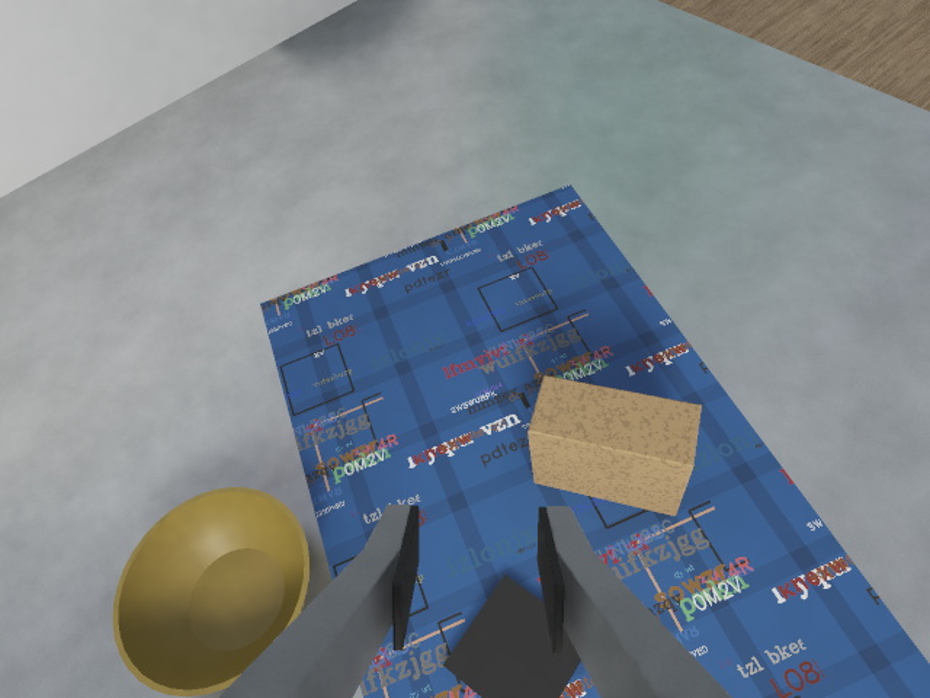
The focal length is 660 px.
Which direction and how far sideways to align the fingertips with the bowl seen at <209, 591>? Reply in plain English.
Answer: It comes to 16 cm left.
Which way is the box seen at <613, 444>, left or right of the gripper jaws? Reply in plain English.
Answer: Right, as far as I can tell.
In the gripper frame, how far must I translate up or down so I'm aligned with the bowl seen at <209, 591>? Reply in plain English.
Answer: The bowl seen at <209, 591> is 13 cm down.
Distance and direction, both horizontal and vertical, from the gripper's aim to the tile seen at <512, 649>? Reply in plain English.
Answer: I'd say 2 cm right and 14 cm down.
The point at <77, 508> right of the gripper? Write 1 for yes and 0 for no.
Answer: 0
Does the end effector need a leftward or rightward shift to align with the point at <140, 445>? Reply in plain English.
Answer: Pretty sure it's left.
does the gripper need to shift left to line up with the point at <885, 447>
Write 1 for yes and 0 for no.
Answer: 0
